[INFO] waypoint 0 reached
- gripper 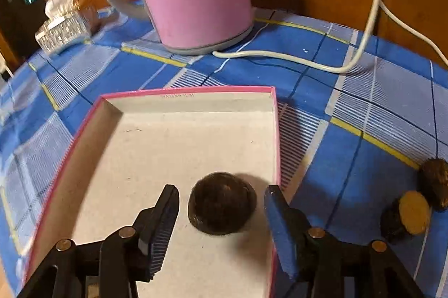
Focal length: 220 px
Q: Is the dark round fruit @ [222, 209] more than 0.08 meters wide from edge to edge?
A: nope
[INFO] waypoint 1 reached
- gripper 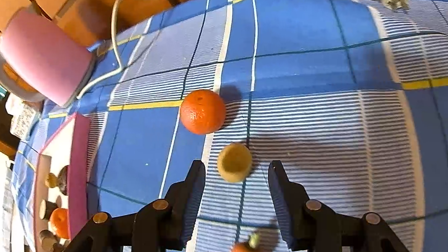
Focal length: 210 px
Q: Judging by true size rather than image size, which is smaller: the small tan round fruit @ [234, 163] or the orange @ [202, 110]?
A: small tan round fruit
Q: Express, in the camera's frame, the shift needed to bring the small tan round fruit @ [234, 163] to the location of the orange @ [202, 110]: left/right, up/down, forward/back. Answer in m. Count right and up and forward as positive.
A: (-0.025, 0.037, 0.018)
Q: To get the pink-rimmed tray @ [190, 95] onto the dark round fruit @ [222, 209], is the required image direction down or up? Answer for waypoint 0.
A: down
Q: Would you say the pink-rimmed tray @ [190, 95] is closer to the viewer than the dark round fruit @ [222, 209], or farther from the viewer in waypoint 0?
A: farther
